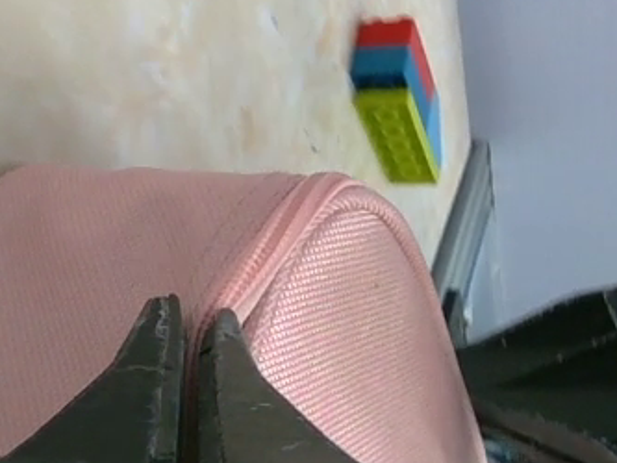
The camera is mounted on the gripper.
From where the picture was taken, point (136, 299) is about 15.5 centimetres away.
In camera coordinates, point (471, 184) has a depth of 82.9 centimetres.
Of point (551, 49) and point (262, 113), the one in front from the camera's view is point (262, 113).
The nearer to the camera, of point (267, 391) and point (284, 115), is point (267, 391).
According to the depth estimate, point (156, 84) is 27.5 centimetres from the camera.
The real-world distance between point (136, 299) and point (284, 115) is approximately 23.8 centimetres.
